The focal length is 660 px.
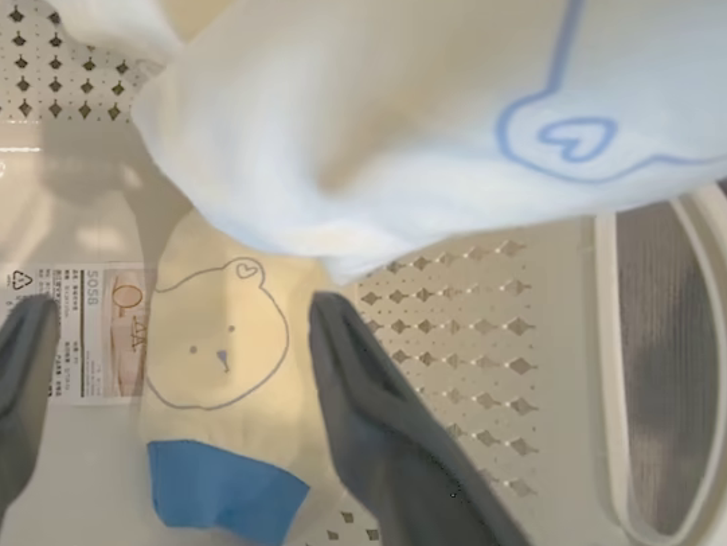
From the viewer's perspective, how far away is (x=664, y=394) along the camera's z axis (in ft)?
1.395

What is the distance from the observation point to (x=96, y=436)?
0.837ft

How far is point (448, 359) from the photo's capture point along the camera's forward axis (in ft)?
0.658

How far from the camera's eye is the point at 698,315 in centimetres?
44.1

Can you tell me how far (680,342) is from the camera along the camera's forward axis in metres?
0.433

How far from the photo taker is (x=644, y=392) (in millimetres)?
417

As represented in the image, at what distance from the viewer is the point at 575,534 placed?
170 mm

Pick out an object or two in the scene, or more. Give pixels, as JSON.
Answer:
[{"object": "label sticker", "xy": [94, 330]}]

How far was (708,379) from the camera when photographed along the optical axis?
44.3 cm

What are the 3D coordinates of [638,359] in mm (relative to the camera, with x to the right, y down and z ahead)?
(147, 47, 416)
